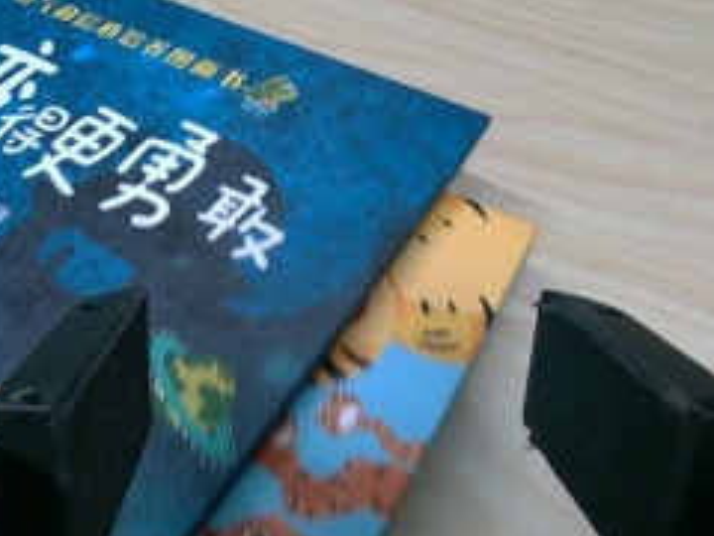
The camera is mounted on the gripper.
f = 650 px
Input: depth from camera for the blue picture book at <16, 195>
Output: ~152 millimetres
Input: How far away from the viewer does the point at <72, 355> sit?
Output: ~71 millimetres
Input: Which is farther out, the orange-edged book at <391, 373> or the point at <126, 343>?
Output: the orange-edged book at <391, 373>
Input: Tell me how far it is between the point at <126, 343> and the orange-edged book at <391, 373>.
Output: ~68 millimetres
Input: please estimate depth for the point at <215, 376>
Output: ~128 millimetres
